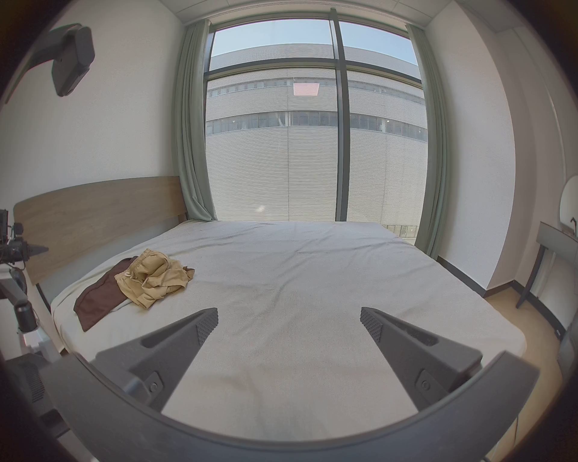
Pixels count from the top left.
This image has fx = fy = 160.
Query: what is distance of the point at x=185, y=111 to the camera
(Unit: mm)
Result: 1097
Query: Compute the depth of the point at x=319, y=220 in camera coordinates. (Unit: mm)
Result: 1603
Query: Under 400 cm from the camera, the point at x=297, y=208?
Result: Yes.
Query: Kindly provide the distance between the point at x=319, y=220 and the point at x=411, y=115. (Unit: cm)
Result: 153.7
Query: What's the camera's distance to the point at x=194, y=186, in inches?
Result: 52.9
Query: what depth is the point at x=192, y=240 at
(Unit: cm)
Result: 95.2
